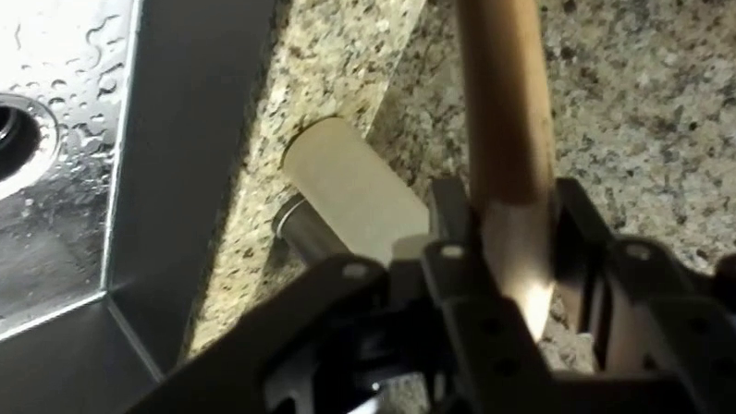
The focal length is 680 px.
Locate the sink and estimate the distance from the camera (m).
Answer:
[190, 103], 0.510 m

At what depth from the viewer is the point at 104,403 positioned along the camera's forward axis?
0.712 m

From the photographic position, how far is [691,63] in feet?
1.170

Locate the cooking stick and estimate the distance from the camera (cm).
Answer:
[489, 29], 15.0 cm

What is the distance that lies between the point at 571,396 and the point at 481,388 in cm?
1.5

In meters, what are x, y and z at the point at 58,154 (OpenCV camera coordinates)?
(-0.262, -0.045, 0.582)

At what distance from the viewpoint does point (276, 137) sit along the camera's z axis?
47.8 centimetres

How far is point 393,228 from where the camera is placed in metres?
0.463

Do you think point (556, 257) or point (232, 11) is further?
point (232, 11)

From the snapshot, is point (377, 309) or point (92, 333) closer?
point (377, 309)

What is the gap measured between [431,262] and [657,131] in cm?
30.5

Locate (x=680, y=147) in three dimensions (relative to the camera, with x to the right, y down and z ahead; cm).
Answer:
(17.6, -3.4, 37.6)

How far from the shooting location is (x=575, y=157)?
428 millimetres

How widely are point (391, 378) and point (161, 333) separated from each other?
622 mm

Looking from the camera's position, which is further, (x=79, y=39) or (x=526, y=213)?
(x=79, y=39)

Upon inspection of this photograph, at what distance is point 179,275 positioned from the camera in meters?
0.627

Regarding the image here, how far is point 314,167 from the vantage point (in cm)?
49.4

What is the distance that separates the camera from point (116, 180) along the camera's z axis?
647 millimetres
